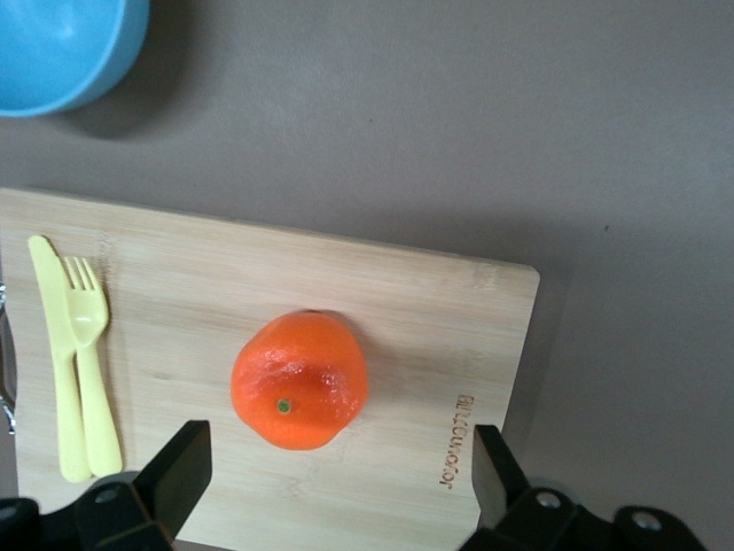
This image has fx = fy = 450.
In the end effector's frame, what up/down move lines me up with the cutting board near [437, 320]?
For the arm to point straight at the cutting board near [437, 320], its up/down shift in gripper coordinates is 2.9 cm up.
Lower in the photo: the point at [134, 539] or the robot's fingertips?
The point at [134, 539] is lower in the photo.
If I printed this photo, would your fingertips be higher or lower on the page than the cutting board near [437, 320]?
In the photo, the fingertips appear lower than the cutting board near [437, 320].
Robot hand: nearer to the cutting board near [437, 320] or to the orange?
The jaws are nearer to one of the cutting board and the orange, namely the orange.
